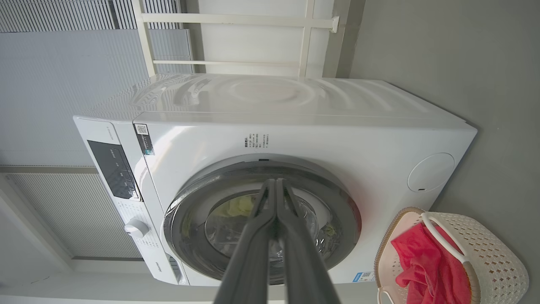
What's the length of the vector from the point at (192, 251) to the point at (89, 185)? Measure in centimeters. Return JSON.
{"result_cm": 118.1}
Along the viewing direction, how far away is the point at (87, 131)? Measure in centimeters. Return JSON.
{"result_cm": 36.1}
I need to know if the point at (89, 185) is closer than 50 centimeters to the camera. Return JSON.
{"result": false}
